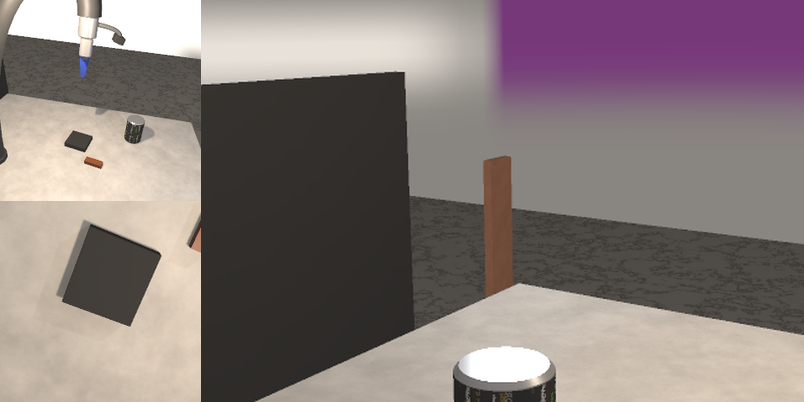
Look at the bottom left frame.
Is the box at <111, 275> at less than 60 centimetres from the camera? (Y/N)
Y.
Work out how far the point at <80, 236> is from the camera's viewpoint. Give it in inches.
Approx. 17.0 inches.
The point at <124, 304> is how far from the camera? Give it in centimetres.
Approx. 43.3 centimetres.
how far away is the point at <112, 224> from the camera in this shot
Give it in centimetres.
Approx. 42.6 centimetres.
